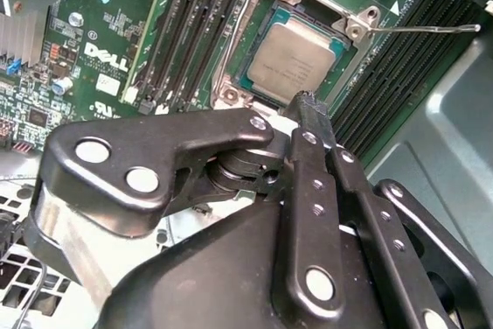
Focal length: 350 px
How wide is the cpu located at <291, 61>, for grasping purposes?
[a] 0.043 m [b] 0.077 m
a
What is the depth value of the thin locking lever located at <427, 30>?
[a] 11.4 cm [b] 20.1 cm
b
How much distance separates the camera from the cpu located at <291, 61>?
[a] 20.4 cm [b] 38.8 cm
a
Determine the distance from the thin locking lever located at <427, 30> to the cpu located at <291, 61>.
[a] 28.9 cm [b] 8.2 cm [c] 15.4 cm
b
